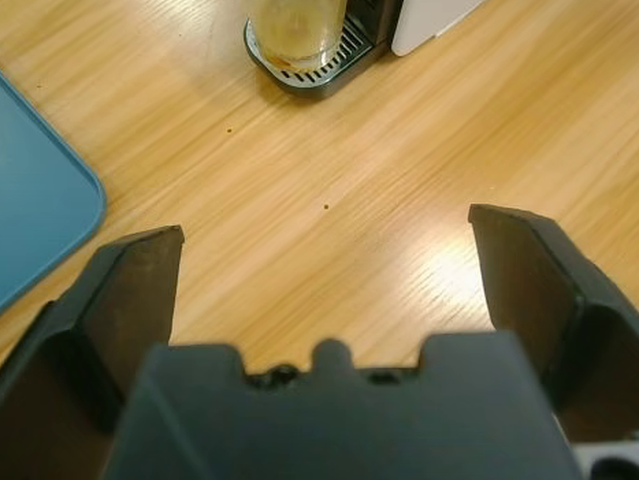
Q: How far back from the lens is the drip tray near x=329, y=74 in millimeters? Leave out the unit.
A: 312
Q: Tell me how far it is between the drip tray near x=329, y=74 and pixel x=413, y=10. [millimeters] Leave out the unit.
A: 72
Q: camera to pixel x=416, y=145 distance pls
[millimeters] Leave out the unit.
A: 324
